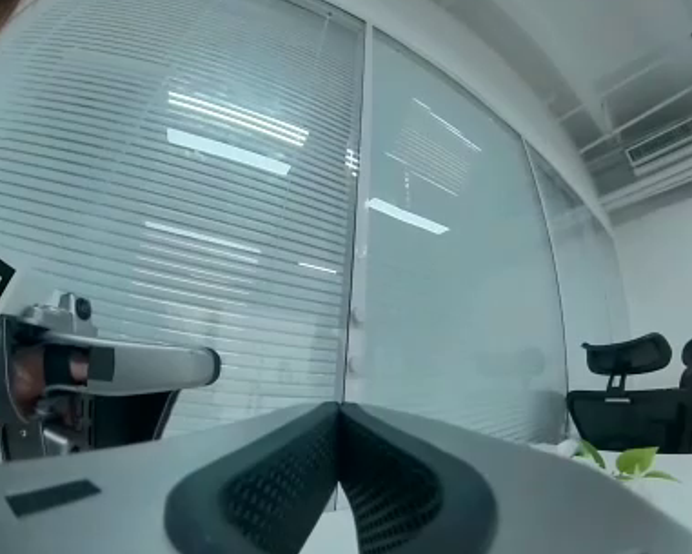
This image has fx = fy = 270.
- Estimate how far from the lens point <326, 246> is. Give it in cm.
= 57.0
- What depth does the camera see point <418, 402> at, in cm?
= 57.2
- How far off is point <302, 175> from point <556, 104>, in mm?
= 2979
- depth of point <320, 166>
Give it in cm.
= 61.4
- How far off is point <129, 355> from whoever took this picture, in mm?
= 109
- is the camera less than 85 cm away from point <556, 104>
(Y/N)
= N.
